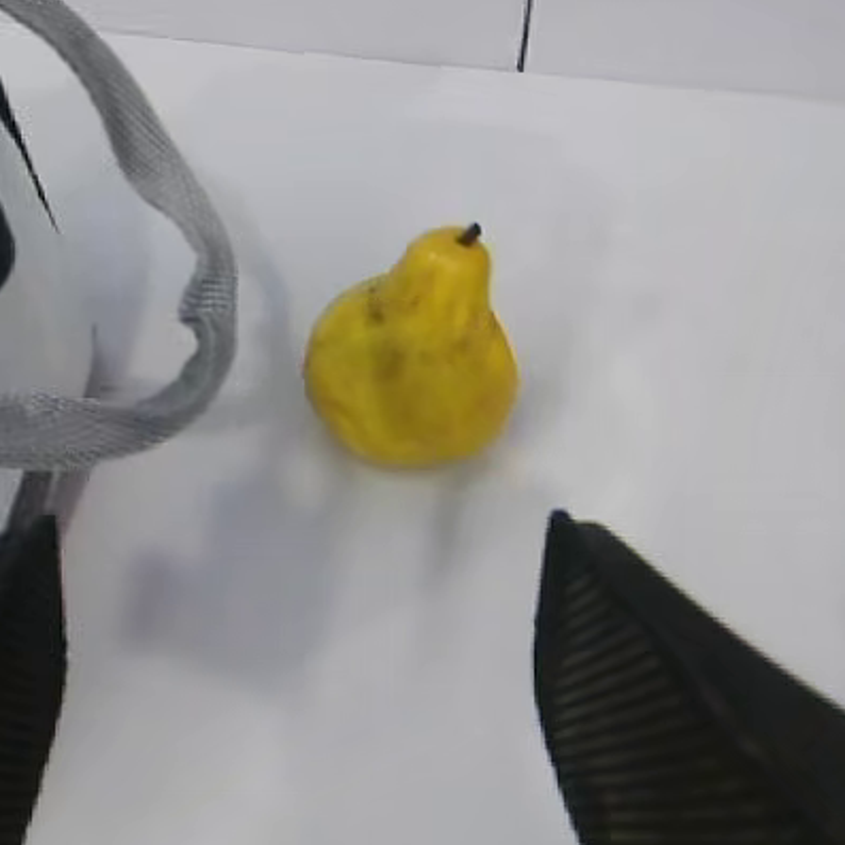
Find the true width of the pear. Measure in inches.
That'd be about 2.7 inches.
